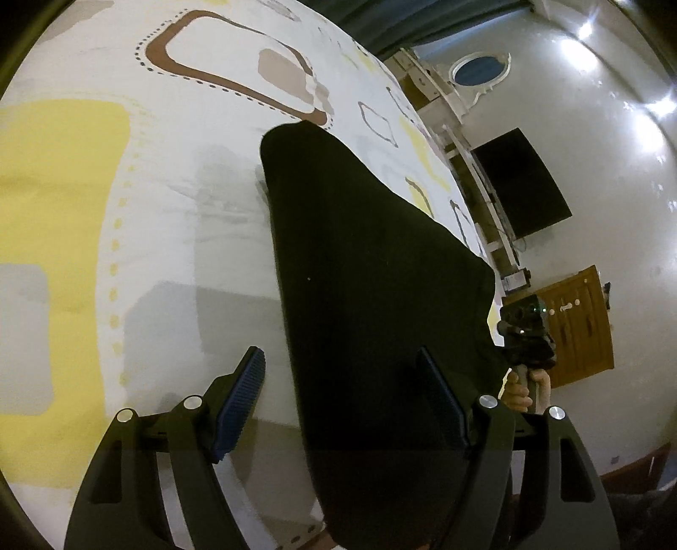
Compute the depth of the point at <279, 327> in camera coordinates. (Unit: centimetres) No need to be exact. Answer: 14 cm
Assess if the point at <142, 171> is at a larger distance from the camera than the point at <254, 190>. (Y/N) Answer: N
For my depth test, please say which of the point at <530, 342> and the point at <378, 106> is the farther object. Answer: The point at <378, 106>
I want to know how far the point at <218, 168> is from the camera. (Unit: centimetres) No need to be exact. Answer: 15 cm
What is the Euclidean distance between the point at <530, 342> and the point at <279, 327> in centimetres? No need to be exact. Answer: 36 cm
